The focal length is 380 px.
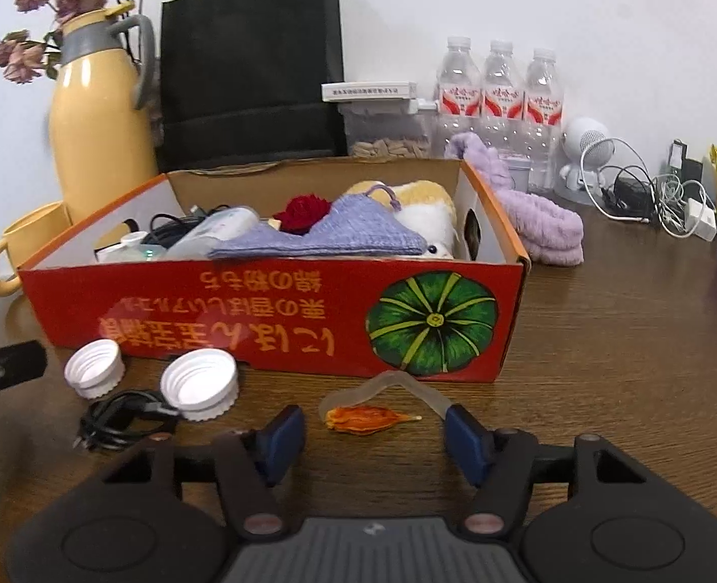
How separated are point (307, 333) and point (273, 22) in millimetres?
420

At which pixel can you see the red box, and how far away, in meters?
(284,313), 0.173 meters

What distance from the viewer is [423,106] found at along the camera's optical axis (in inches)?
15.29

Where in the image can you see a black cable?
(117, 417)

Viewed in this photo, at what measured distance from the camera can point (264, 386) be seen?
7.42 inches

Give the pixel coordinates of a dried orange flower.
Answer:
(369,418)

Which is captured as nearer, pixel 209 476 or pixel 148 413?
pixel 209 476

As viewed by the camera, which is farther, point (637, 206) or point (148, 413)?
point (637, 206)

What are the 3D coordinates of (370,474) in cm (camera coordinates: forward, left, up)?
(14.2, -0.5, -7.5)

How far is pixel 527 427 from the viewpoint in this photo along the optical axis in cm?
15.7

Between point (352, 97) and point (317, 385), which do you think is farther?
point (352, 97)

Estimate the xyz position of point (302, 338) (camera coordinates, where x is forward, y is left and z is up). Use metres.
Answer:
(0.181, 0.027, -0.023)

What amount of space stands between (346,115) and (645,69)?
1.663ft

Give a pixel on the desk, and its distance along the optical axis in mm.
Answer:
(627, 364), 189 mm

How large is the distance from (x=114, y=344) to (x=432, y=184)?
0.259 meters

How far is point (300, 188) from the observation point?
1.213 ft

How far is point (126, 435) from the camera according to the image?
14.2 centimetres

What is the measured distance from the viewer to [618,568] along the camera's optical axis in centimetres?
3.3

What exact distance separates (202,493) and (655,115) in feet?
2.463

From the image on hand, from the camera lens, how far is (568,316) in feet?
0.772

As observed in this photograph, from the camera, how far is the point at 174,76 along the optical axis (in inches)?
16.65
